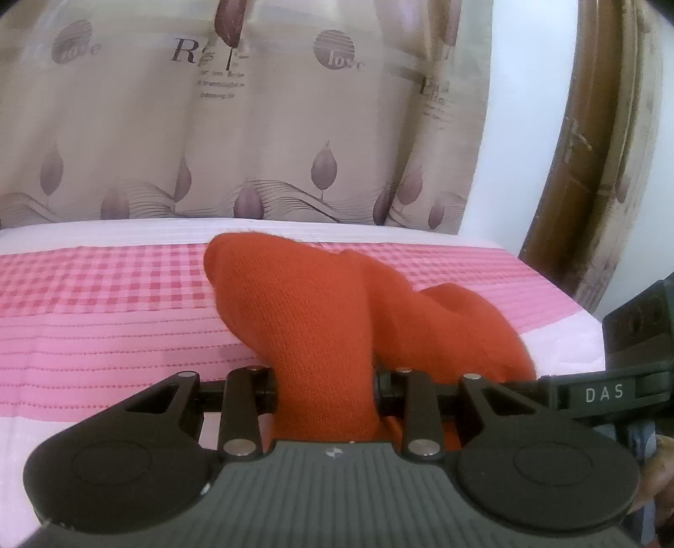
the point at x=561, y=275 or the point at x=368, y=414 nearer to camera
The point at x=368, y=414, it seems.
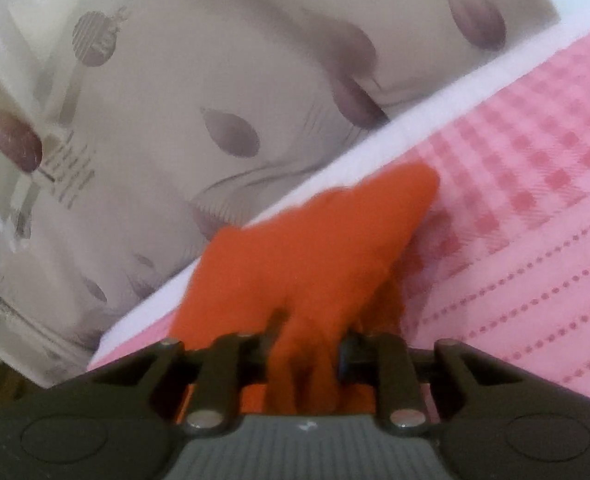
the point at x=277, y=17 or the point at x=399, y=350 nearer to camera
The point at x=399, y=350, it seems.
